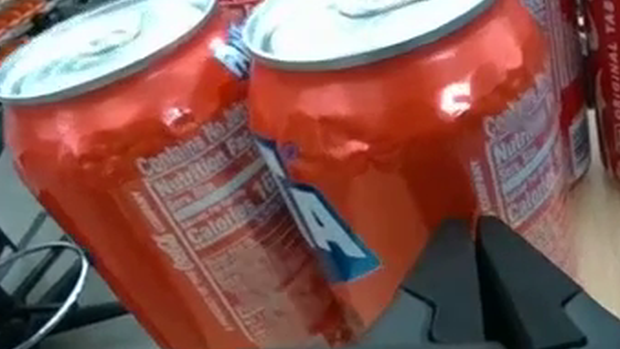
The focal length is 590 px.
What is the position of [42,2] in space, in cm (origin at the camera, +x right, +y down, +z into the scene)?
(-125.7, -83.1, 306.7)

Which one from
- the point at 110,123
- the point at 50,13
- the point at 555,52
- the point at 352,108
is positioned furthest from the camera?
the point at 50,13

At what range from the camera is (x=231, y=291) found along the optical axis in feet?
0.509

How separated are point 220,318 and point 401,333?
0.338 feet

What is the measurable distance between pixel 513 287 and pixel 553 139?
5.3 cm

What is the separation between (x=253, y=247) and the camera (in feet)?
0.497

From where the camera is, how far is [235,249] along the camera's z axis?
150mm

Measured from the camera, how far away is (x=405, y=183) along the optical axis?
105 millimetres

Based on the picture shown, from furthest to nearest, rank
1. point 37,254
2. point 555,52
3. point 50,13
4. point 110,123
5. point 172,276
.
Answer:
point 50,13 > point 37,254 > point 555,52 > point 172,276 > point 110,123

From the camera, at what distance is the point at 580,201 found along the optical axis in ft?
0.691

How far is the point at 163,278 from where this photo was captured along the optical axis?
15.2cm

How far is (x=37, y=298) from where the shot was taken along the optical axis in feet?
6.522

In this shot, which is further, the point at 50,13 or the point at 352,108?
the point at 50,13

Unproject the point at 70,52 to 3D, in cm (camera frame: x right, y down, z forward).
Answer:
(-5.3, -2.8, 14.5)

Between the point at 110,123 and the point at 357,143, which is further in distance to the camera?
the point at 110,123

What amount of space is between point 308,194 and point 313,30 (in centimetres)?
3.1

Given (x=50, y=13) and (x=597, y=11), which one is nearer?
(x=597, y=11)

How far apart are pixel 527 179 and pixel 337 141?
0.039 metres

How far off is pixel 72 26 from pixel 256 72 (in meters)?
0.067

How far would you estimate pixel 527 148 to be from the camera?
0.357 feet

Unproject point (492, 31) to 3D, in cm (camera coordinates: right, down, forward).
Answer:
(3.3, -2.6, 10.2)

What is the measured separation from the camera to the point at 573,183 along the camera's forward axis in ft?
0.682
